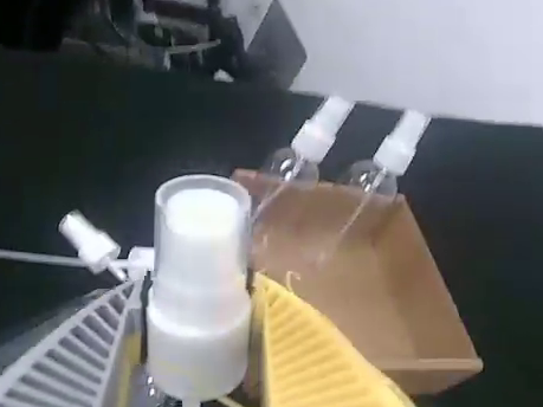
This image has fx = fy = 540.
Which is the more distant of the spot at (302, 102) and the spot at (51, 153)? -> The spot at (302, 102).
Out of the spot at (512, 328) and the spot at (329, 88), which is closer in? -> The spot at (512, 328).
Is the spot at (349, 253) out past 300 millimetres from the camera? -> Yes.
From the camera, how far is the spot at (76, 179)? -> About 401 millimetres.
